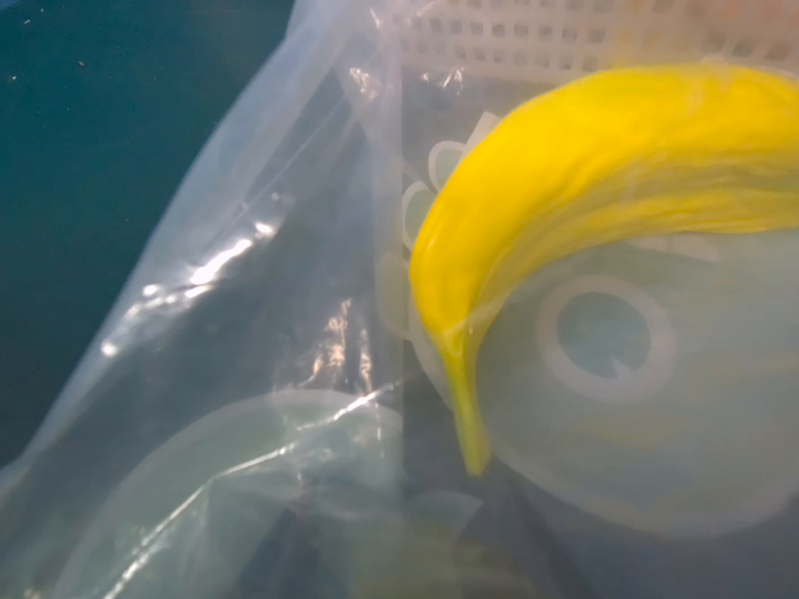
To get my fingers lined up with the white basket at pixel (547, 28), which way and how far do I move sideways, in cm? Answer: Right 5.3 cm.
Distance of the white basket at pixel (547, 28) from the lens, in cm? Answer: 14.2 cm.
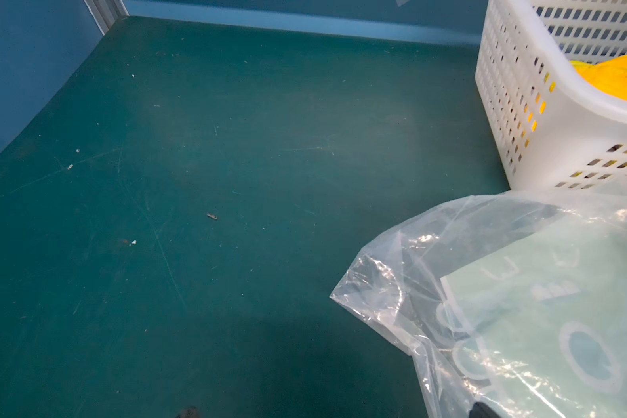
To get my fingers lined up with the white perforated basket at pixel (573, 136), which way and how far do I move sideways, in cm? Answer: Right 14.8 cm.
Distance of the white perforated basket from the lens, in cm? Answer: 16.6 cm.
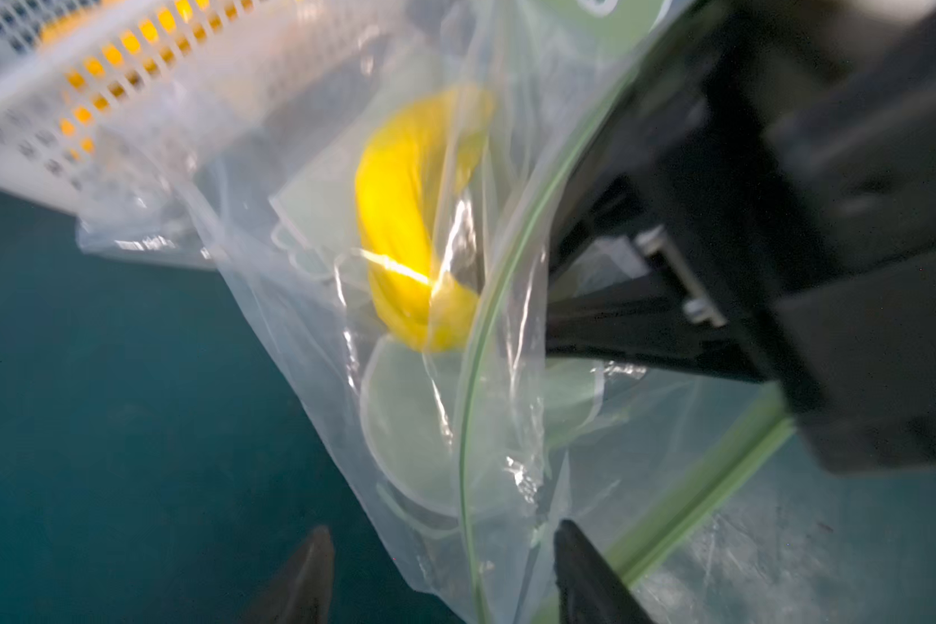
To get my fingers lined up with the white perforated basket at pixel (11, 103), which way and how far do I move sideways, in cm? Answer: Left 19.5 cm.
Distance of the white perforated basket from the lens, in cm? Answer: 17.0 cm.
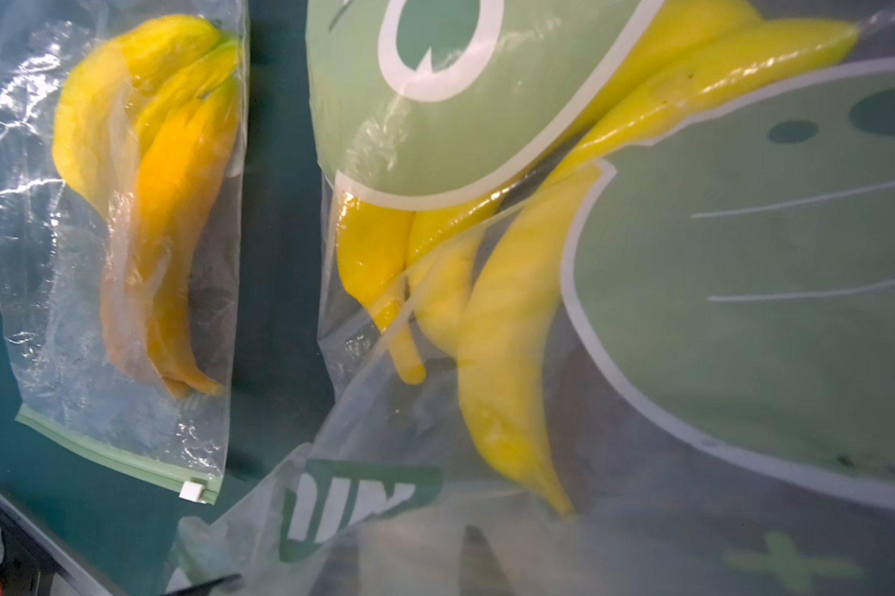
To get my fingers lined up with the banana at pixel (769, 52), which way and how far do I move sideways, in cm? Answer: Right 10.3 cm.
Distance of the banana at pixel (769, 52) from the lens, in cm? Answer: 11.2 cm.
